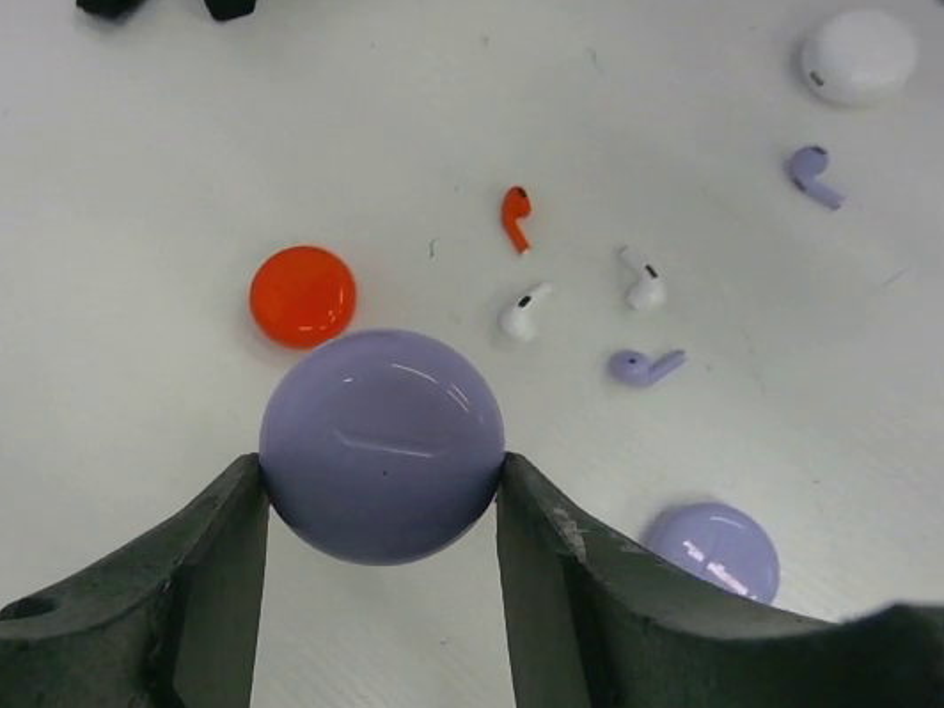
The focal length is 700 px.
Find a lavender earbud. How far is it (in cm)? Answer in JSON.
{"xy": [806, 164], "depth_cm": 32.2}
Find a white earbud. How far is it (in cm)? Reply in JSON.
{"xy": [650, 293], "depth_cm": 30.7}
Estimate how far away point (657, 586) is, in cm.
8.0
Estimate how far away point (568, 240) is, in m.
0.328
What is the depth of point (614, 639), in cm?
7.4
